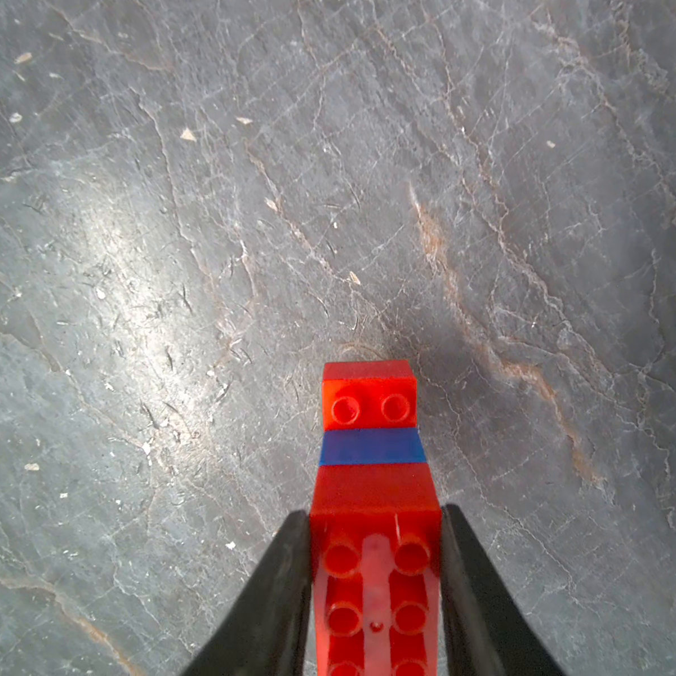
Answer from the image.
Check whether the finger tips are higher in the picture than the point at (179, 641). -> Yes.
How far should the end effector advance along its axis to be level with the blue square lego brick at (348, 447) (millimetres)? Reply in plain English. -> Looks like 23 millimeters.
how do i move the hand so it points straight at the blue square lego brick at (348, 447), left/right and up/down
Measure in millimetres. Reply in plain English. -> That's 8 millimeters left and 8 millimeters up.
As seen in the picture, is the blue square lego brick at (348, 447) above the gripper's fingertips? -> Yes.
